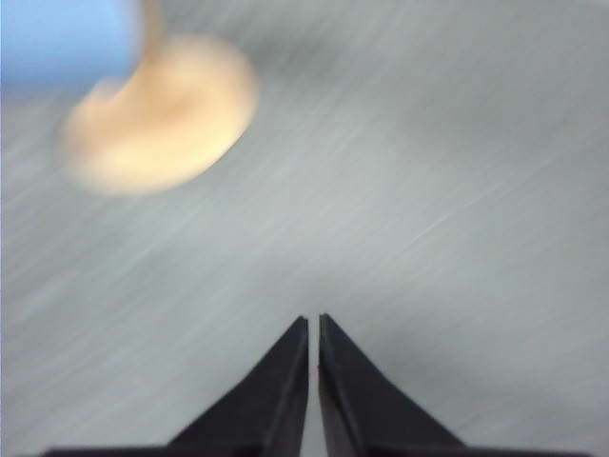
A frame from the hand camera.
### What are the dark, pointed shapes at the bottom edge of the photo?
The gripper's fingers

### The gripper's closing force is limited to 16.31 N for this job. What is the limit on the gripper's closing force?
16.31 N

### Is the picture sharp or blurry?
Very blurry

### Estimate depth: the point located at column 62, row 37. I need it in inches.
Looks like 9.9 in.

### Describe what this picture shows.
A blurry view of a grey surface with a blue object and a rounded pale orange object at the upper left, and dark gripper fingers at the bottom.

